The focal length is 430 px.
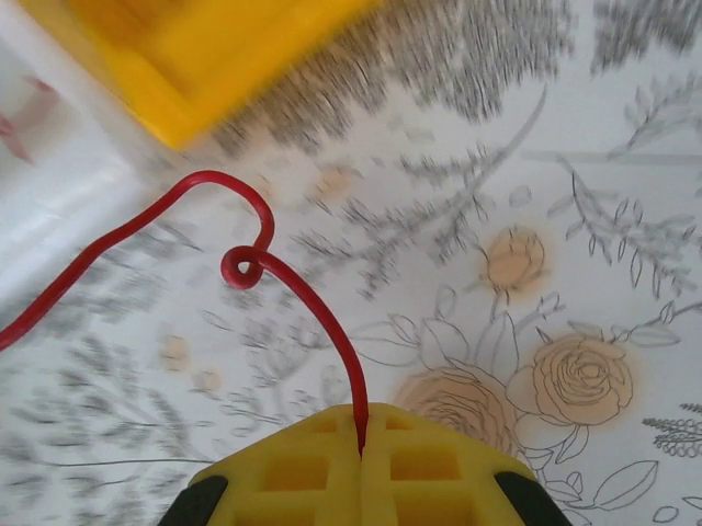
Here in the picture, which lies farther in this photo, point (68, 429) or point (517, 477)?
point (68, 429)

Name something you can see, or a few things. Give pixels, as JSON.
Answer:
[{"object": "red cable", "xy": [214, 176]}]

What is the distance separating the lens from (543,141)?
0.133m

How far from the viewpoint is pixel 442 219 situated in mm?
140

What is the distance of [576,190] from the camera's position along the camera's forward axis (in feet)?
0.422

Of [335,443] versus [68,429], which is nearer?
[335,443]

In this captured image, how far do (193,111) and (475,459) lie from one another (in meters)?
0.118

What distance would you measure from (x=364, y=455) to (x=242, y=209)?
0.378 feet

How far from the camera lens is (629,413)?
11.9 cm

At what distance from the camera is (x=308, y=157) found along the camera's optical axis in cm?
15.6

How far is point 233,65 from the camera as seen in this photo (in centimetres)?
12.3

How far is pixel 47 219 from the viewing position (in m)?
0.142

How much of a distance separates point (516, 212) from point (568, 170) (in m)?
0.020

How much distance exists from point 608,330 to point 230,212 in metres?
0.133

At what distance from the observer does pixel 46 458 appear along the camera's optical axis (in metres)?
0.181

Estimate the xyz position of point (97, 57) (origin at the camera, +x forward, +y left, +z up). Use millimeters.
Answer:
(115, 70, 56)

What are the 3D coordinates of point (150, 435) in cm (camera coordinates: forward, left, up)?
(16.6, 8.0, -6.8)

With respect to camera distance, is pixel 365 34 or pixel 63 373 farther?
pixel 63 373
